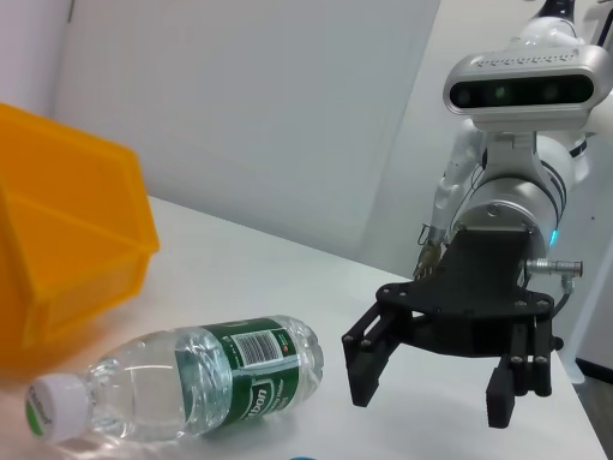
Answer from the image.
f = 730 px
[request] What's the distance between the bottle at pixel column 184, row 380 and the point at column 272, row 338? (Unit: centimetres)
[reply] 6.8 cm.
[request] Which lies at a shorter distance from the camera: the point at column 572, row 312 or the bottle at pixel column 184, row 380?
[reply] The bottle at pixel column 184, row 380.
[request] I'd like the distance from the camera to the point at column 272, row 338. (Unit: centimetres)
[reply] 43.5 cm.
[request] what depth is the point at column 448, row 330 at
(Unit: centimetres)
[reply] 37.3 cm.
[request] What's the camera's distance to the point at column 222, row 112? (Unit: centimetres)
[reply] 84.1 cm.
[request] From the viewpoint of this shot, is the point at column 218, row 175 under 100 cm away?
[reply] Yes.
